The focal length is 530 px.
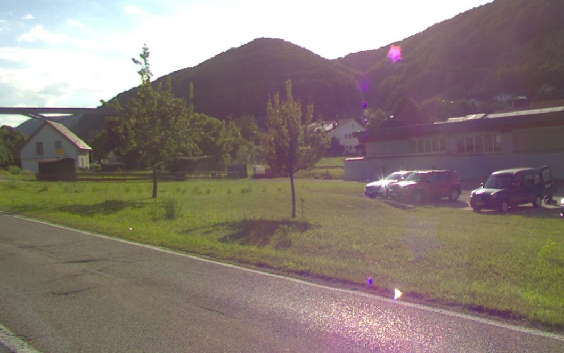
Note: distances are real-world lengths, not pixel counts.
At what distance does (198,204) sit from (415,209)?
9632mm

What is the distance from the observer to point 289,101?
59.6 feet

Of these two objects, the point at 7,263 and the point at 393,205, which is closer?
the point at 7,263

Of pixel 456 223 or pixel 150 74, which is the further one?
pixel 150 74

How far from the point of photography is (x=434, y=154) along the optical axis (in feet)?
148

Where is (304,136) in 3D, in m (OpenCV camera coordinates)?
(0.79, -1.27, 17.41)

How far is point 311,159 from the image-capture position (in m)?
17.5

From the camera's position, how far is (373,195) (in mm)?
30025

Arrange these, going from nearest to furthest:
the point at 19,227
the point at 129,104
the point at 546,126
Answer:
the point at 19,227 → the point at 129,104 → the point at 546,126

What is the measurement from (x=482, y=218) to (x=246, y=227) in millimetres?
10754

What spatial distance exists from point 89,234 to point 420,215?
14852 mm

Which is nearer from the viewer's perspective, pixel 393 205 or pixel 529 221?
pixel 529 221

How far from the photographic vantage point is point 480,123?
40.1 meters

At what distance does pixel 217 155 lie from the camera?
7883 centimetres

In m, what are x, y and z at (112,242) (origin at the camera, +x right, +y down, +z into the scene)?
(-2.88, 1.11, 9.86)

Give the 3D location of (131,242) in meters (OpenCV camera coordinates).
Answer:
(-2.65, 1.14, 10.16)

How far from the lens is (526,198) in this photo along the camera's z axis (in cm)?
2257

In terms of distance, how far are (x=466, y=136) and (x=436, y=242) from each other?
3451cm

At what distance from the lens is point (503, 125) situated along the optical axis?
38448 mm

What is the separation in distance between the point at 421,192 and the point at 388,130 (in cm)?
2366

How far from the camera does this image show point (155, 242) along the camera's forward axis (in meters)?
9.91

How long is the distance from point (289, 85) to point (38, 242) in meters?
10.00

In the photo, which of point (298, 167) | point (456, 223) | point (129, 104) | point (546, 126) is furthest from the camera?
point (546, 126)
